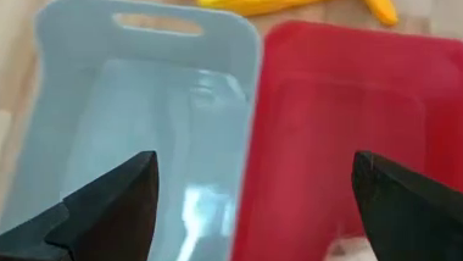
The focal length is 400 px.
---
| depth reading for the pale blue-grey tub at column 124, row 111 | 29 centimeters. |
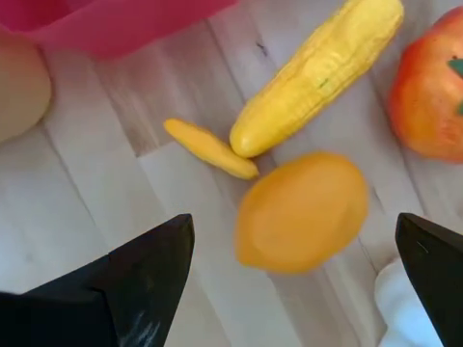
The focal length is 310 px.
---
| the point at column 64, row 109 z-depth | 21 centimeters. |
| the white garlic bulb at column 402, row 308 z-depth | 16 centimeters. |
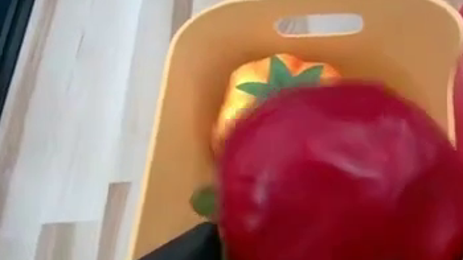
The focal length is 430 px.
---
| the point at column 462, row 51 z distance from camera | 19 centimeters. |
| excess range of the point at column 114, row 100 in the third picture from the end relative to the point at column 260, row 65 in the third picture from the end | 8 centimeters. |
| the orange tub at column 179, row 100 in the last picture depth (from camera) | 22 centimeters. |
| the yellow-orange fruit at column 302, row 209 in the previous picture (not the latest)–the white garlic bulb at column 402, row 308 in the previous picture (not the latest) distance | 8 centimeters. |
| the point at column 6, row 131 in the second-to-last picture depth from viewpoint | 18 centimeters. |
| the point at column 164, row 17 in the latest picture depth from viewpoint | 34 centimeters. |
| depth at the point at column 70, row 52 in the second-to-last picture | 21 centimeters. |
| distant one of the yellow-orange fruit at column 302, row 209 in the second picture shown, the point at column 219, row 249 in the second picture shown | The point at column 219, row 249 in the second picture shown. |
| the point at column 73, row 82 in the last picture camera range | 34 centimeters. |
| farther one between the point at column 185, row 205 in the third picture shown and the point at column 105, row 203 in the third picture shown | The point at column 105, row 203 in the third picture shown. |
